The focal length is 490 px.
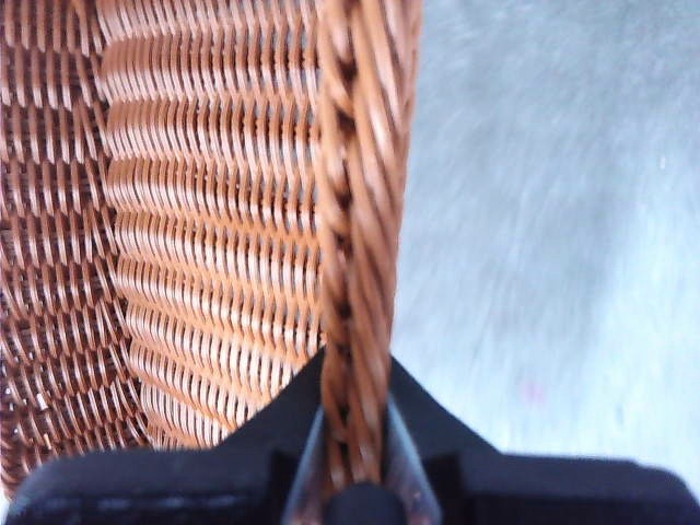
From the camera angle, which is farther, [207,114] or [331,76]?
[207,114]

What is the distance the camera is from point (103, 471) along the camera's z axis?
0.060 meters

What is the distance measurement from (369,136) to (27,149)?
203 mm

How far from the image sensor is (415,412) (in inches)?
3.67

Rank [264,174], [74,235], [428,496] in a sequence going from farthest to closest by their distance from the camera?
[74,235] → [264,174] → [428,496]

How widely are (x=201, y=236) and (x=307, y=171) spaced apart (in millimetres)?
63

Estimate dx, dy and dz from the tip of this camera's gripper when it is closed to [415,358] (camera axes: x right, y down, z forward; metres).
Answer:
(0.030, 0.026, 0.127)

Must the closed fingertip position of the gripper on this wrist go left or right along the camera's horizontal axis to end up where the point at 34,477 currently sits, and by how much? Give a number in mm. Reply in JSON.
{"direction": "left", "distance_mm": 37}

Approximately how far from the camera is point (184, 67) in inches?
7.85

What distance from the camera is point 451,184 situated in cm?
23.7

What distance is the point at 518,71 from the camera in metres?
0.217

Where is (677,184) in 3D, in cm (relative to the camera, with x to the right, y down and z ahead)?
(12.9, -3.1, 20.0)

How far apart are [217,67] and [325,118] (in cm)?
11.7

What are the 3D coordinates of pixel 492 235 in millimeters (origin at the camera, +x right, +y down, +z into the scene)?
(63, -12, 234)

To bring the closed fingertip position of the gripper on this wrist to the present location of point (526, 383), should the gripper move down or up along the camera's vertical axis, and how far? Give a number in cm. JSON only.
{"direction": "down", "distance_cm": 3.3}

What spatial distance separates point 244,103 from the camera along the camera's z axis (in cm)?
18.6

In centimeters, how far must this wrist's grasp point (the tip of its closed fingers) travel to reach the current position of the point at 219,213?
9.9

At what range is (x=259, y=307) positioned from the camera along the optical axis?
196 millimetres

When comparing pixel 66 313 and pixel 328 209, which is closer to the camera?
pixel 328 209

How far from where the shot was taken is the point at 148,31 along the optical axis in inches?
8.22

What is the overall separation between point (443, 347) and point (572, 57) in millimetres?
145

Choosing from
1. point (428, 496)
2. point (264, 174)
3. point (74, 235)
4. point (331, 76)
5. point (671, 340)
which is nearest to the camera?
point (428, 496)

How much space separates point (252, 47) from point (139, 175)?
8.6 centimetres

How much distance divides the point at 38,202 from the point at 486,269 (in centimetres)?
21.2

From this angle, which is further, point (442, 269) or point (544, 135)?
point (442, 269)

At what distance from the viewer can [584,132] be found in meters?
0.211

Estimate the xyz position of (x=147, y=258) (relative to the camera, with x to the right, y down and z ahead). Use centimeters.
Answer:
(-9.9, -0.1, 23.2)
